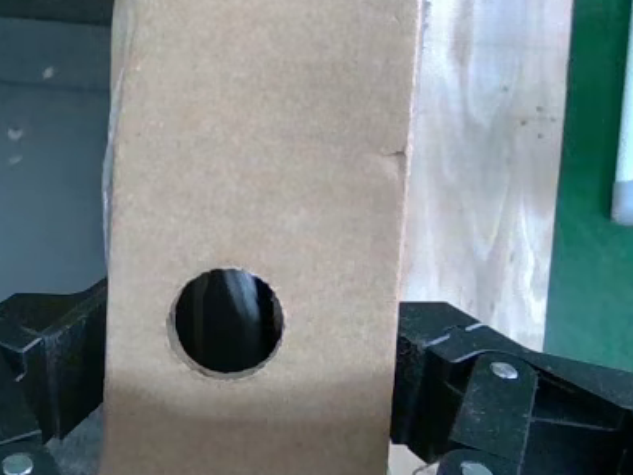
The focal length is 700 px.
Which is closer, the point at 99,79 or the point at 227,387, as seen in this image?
the point at 227,387

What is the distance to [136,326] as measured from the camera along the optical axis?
0.117m

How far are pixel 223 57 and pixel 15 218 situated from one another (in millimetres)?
370

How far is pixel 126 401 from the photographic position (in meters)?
0.117

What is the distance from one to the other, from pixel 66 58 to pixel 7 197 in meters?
0.099

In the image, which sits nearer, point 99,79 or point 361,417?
point 361,417

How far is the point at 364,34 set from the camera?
0.119 metres

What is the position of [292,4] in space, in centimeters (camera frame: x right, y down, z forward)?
(-0.4, -3.8, 11.7)

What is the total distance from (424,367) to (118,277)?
5.4cm

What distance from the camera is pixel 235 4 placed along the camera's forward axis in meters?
0.116

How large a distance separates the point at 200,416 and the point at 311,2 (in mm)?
72

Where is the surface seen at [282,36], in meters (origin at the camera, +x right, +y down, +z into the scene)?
(-0.006, -0.033, 0.117)

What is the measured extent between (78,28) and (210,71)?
0.350 meters

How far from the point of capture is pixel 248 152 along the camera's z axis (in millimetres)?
117

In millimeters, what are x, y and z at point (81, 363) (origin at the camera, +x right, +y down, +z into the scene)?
(-42, 22, 120)

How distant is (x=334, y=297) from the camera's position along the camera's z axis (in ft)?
0.397

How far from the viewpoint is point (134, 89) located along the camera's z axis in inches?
4.49

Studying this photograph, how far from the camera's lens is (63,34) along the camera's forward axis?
42.2 cm

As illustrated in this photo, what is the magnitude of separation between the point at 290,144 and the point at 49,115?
367mm

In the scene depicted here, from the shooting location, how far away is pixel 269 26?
0.117 metres

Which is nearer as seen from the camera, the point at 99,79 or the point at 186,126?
the point at 186,126
